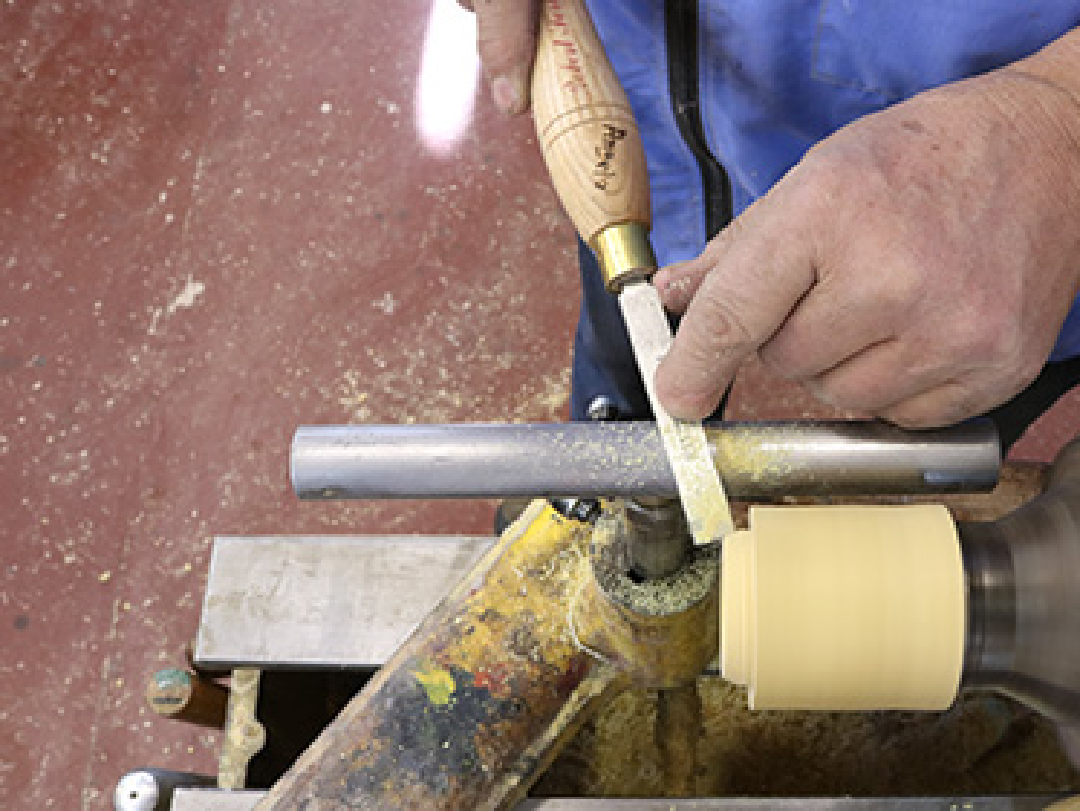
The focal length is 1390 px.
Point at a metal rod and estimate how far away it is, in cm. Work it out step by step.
Pixel: (633, 463)
Edge pixels: (293, 463), (997, 457)
Span in pixels = √((997 - 293)² + (463 - 457)²) = 704 px
Real span ≈ 29.6 cm
Depth = focal length · real span / span in pixels = 1390 · 29.6 / 704 = 58.4 cm
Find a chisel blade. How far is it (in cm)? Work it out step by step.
Pixel: (674, 428)
Edge pixels: (630, 284), (714, 538)
Span in pixels = √((714 - 630)² + (538 - 284)²) = 268 px
Real span ≈ 11.4 cm
Depth = focal length · real span / span in pixels = 1390 · 11.4 / 268 = 59.1 cm
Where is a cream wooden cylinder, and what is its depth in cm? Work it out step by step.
Pixel: (844, 607)
Edge pixels: (723, 610), (965, 607)
Span in pixels = √((965 - 723)² + (610 - 607)²) = 242 px
Real span ≈ 9.9 cm
Depth = focal length · real span / span in pixels = 1390 · 9.9 / 242 = 56.9 cm
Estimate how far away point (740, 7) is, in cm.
70.9
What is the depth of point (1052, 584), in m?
0.60
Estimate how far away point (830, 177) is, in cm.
58.4
